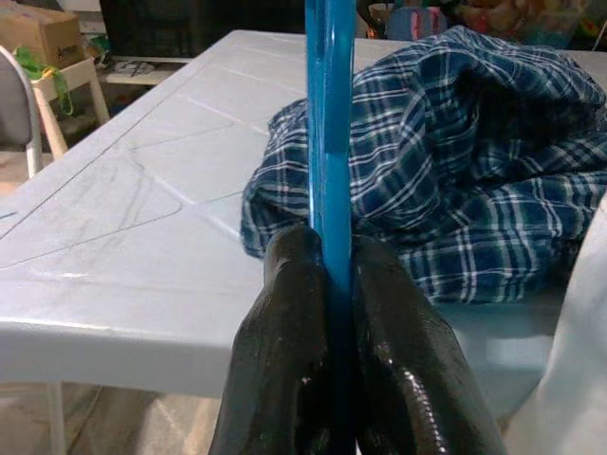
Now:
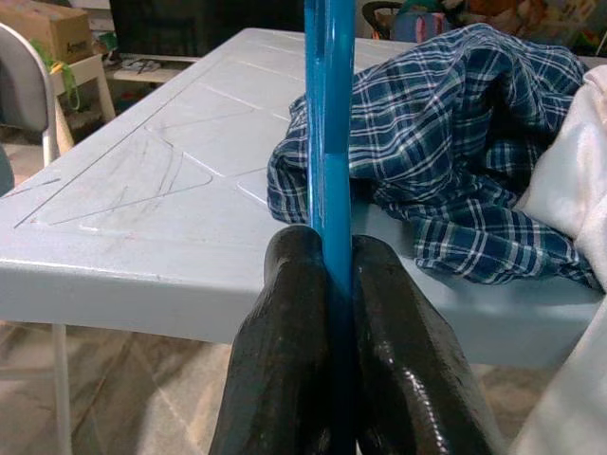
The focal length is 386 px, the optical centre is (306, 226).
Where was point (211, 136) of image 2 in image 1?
[185, 155]
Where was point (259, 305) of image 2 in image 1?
on the gripper
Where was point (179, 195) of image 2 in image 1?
[145, 228]
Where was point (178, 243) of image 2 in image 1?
[137, 287]
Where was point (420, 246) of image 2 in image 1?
hidden
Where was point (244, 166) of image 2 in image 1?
[218, 190]
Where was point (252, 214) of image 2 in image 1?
[221, 249]
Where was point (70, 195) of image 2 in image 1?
[26, 232]
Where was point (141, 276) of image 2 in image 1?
[95, 328]
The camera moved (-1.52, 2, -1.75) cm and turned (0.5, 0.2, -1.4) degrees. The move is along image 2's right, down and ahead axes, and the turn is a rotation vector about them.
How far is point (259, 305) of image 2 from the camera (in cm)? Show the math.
In image 1: it moves with the camera, so can't triangulate
Depth ≈ 6.9 cm
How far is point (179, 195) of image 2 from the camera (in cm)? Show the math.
In image 1: (145, 228)
Lens distortion: small
Corrected for the turn = (145, 228) rotated by (-0.5, -0.2, 1.4) degrees = (143, 227)
Shift in x = 143 − 179 = -36 px
Pixels from centre = 143 − 306 = -163 px
Depth = (focal length × move right − pixels from centre × move ahead) / shift = (386 × (-1.52) − (-163) × (-1.75)) / (-36) = (-586.72 − 285.25) / (-36) = -871.97 / (-36) = 24.2 cm
